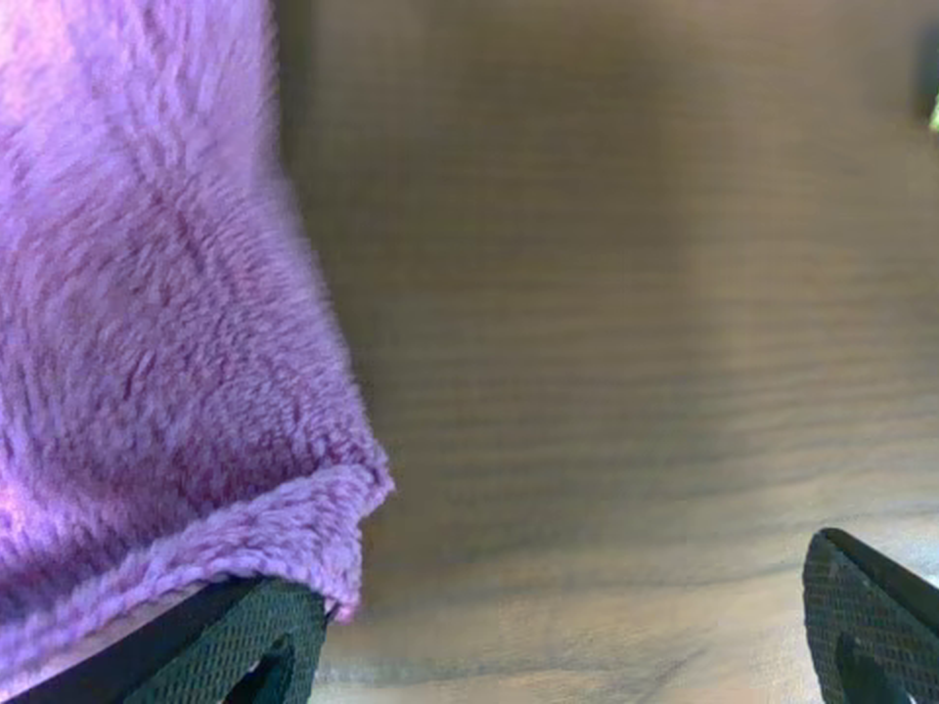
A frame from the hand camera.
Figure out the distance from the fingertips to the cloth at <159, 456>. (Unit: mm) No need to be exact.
72

